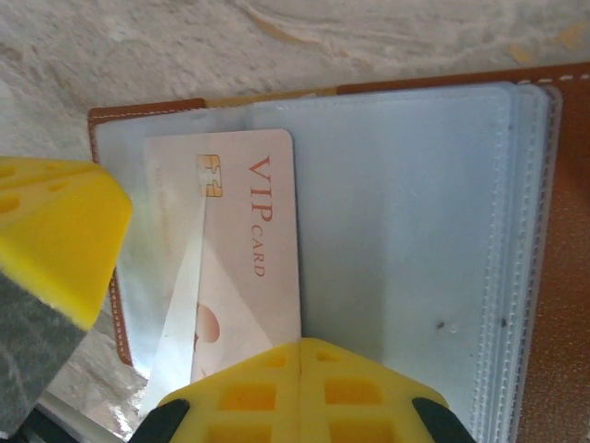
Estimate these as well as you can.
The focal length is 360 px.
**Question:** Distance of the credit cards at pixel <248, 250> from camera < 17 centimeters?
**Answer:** yes

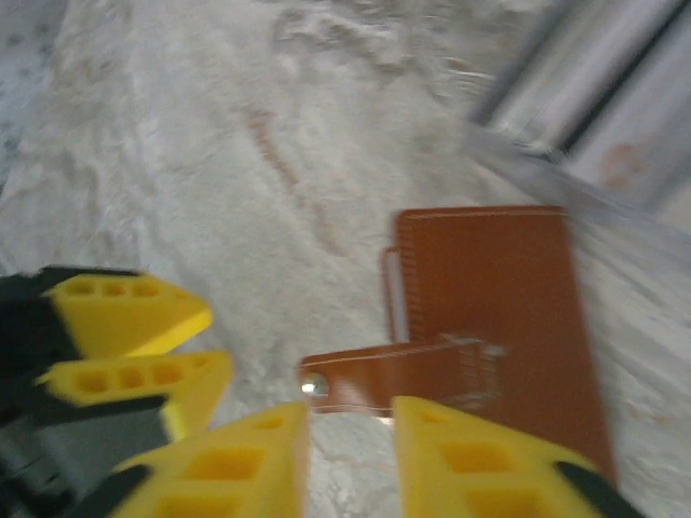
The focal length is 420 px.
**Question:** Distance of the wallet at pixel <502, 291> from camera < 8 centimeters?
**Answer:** no

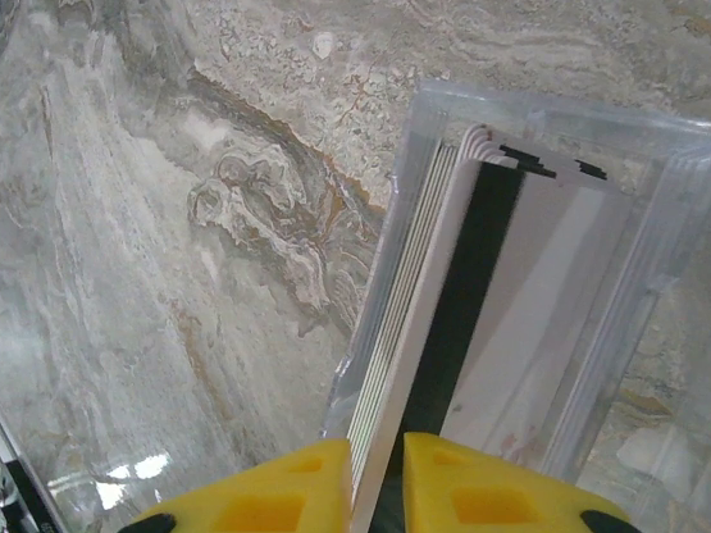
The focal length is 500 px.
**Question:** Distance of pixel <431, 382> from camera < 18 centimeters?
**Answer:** yes

